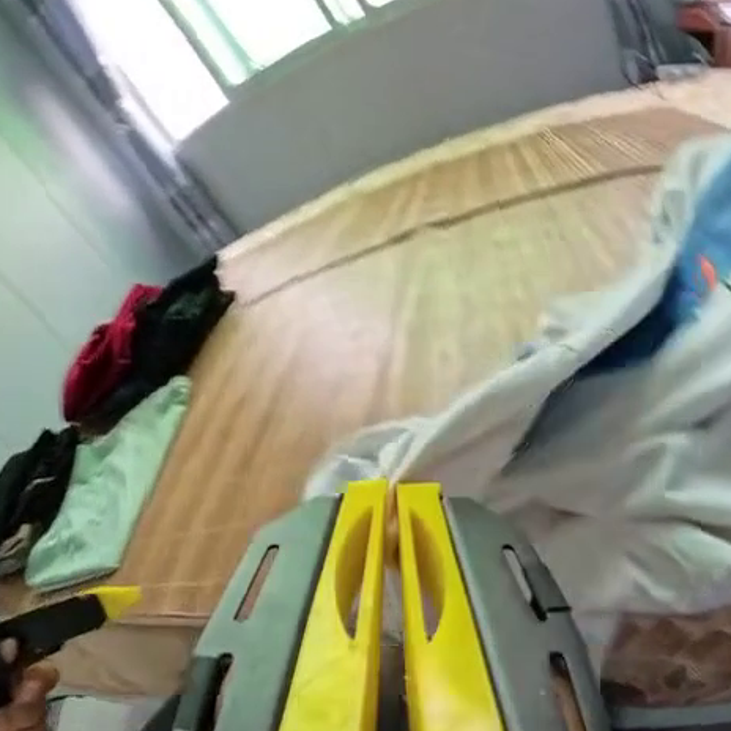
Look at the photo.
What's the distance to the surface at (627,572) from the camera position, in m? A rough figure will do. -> Approx. 0.23 m
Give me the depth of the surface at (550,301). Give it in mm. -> Approx. 525 mm
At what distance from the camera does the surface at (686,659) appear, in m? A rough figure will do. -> Approx. 0.21 m
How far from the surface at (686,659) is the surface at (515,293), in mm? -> Approx. 468 mm
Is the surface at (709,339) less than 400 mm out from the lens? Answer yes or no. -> Yes
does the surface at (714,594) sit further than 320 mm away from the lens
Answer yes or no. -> No
